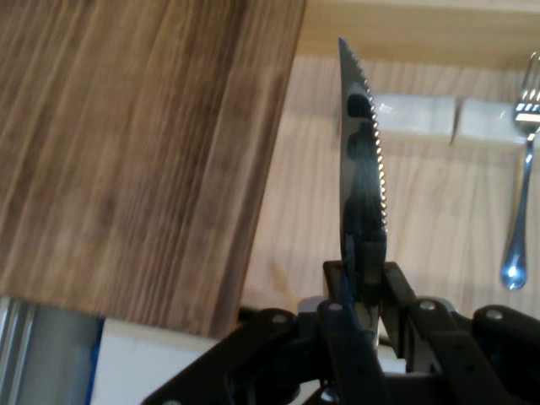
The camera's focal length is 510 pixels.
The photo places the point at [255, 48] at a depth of 450 millimeters.
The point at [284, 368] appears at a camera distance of 130 millimeters.
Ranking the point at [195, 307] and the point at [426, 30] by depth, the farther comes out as the point at [426, 30].
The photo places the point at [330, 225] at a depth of 508 millimeters.
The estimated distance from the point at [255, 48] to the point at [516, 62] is 256 millimeters.
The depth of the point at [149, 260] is 405 millimeters.
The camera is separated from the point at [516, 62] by 498 millimeters.
